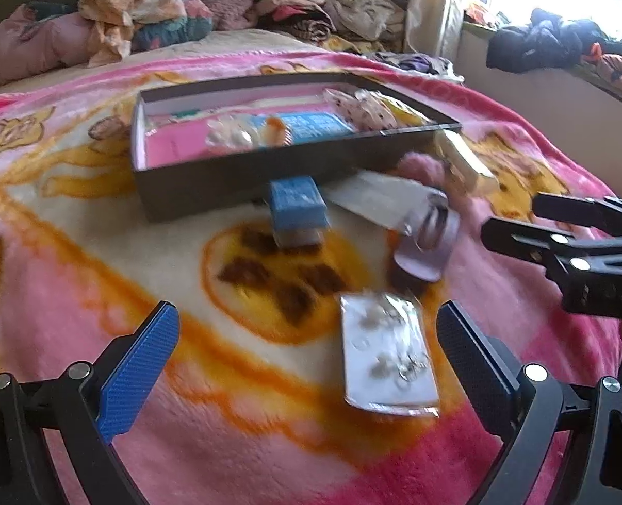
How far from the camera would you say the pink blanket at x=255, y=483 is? ~0.098 m.
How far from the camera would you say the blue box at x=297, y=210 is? ~0.174 m.
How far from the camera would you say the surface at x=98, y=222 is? ~0.186 m.
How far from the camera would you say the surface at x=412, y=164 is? ~0.229 m.
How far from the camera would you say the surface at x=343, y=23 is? ~1.401 m.
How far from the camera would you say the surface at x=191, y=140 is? ~0.285 m.
